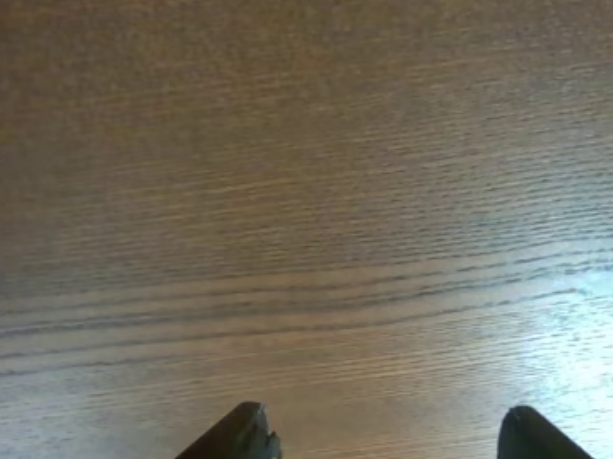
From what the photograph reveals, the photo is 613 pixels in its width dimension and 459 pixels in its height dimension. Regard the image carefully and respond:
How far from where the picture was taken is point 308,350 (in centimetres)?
24.5

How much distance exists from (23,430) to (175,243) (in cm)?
12.3

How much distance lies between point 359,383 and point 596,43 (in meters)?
0.170

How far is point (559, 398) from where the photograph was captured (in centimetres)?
24.7

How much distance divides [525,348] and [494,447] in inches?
2.29

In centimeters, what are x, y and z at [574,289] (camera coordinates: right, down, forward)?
(11.5, 2.6, 22.5)

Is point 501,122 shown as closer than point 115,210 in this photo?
Yes

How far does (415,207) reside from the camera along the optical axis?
0.216 metres

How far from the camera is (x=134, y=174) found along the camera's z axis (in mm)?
219

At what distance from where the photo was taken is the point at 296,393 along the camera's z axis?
0.254 meters

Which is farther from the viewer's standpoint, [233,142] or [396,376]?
[396,376]

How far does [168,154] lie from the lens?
0.215 meters

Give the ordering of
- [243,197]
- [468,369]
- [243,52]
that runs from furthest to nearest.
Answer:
1. [468,369]
2. [243,197]
3. [243,52]

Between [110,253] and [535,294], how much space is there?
0.176 metres

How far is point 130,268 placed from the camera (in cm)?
23.5

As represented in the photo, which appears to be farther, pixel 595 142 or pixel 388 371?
pixel 388 371

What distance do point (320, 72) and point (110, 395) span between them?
0.170m

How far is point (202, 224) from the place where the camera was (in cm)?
22.5

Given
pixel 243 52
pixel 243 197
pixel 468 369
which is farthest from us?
pixel 468 369

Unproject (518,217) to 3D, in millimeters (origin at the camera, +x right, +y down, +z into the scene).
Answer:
(85, -5, 214)

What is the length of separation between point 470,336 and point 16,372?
19.9 centimetres

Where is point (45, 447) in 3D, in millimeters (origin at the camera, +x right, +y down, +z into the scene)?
(-120, 102, 274)

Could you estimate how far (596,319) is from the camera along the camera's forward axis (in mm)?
230
